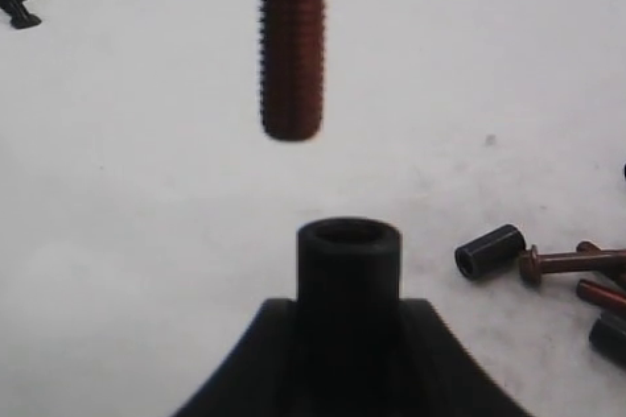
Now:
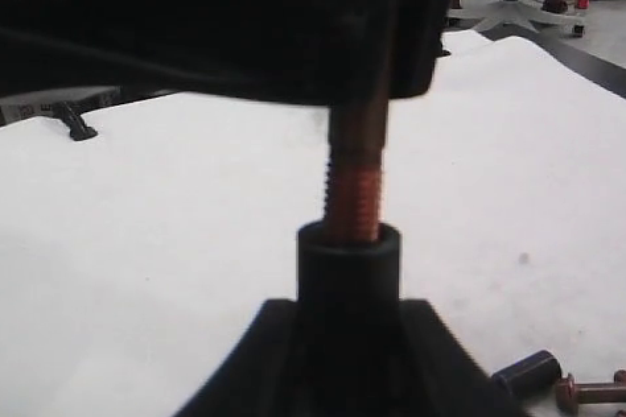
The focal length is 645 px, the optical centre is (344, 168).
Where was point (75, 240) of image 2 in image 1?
[22, 130]
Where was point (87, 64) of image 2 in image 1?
moved
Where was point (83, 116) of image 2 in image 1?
[25, 3]
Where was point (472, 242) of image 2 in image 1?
[438, 124]
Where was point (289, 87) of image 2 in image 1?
moved
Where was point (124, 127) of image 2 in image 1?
[72, 13]
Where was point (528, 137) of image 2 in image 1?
[498, 20]
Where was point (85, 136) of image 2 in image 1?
[27, 24]
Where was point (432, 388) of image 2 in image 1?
on the gripper
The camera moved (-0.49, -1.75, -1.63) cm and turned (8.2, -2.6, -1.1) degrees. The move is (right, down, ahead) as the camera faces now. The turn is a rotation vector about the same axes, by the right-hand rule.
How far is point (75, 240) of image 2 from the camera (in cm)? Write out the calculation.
Same point in image 1: (22, 130)
Lens distortion: small
Corrected for the turn = (22, 130) rotated by (-8.2, 2.6, 1.1) degrees = (57, 217)
Disparity in y = 217 − 240 = -23 px
Pixels from centre = 217 − 168 = 49 px
Depth = (focal length × move down − pixels from centre × move ahead) / disparity = (645 × (-1.75) − 49 × (-1.63)) / (-23) = (-1128.75 − (-79.87)) / (-23) = -1048.88 / (-23) = 45.6 cm
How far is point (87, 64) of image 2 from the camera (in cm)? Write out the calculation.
Same point in image 1: it moved, so can't triangulate
Depth ≈ 10.3 cm
